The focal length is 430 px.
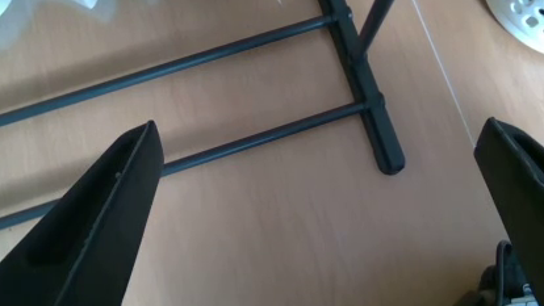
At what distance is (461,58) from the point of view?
77.1 cm

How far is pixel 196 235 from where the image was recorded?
72.2 cm

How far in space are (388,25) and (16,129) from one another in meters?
0.680

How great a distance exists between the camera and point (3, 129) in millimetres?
752

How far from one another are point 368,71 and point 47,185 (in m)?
0.578

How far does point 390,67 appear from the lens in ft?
2.520

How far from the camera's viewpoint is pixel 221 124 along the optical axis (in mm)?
752

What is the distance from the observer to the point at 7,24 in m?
0.779

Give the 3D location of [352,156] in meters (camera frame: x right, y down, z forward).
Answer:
(0.140, 0.006, 0.742)

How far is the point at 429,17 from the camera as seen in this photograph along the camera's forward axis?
783mm

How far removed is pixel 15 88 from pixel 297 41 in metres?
0.502

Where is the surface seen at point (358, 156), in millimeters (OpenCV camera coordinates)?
(149, 6, 742)

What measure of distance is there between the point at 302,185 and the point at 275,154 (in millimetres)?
72

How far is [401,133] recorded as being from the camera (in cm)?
74.9

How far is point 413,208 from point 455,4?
1.284ft

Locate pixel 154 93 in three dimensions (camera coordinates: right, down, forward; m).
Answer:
(-0.205, -0.104, 0.760)

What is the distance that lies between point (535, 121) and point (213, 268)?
0.625 meters

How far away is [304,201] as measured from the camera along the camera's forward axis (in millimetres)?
731
